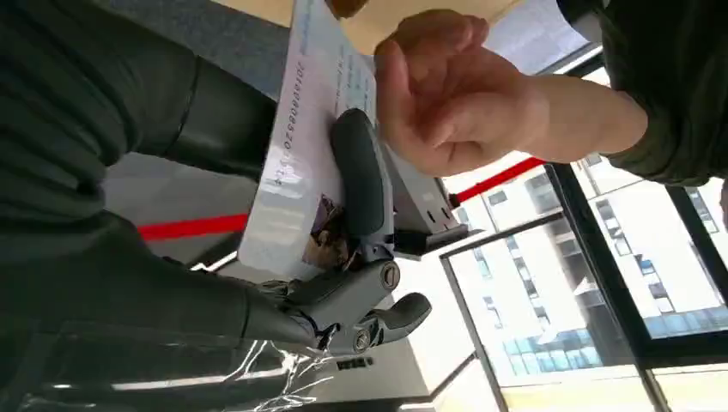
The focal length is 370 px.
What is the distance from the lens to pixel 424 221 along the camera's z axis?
1.20 m

